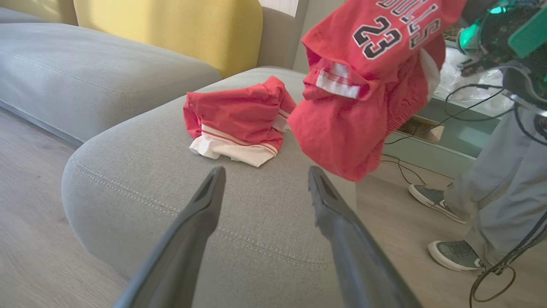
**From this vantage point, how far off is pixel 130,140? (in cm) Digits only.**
38.2

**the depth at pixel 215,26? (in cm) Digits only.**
92.6

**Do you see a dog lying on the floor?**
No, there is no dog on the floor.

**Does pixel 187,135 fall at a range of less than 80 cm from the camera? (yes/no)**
yes

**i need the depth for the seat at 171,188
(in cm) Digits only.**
32.1

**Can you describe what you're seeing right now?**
I see red clothing on and above a grey upholstered seat, with a yellow cushion behind it and a person's legs and some cables off to the right.

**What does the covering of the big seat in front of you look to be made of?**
It looks like it is covered in woven fabric.

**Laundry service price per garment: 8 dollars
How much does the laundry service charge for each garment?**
It charges 8 dollars per garment.

